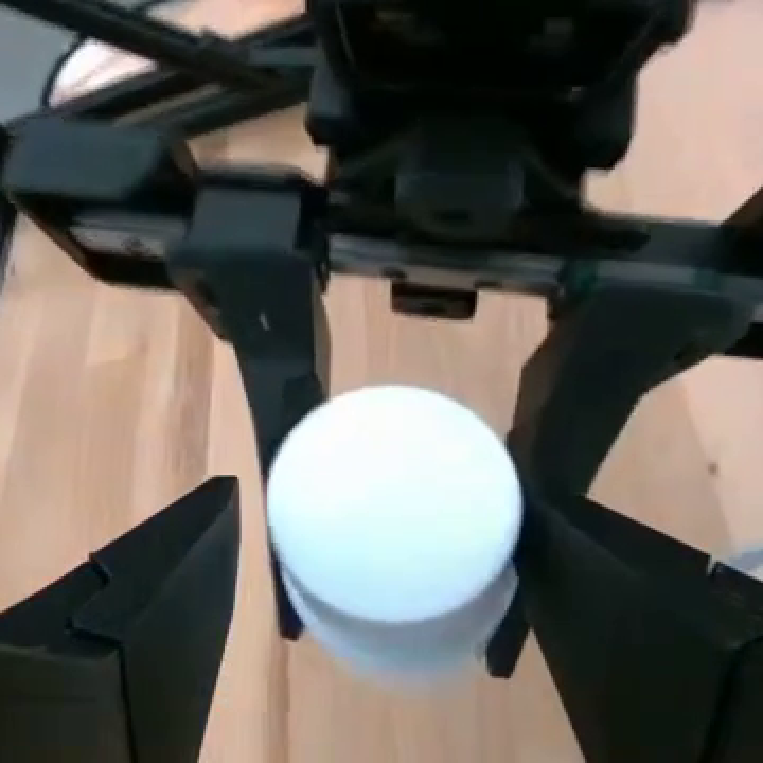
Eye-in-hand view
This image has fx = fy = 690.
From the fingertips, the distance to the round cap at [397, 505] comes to 2.3 centimeters.
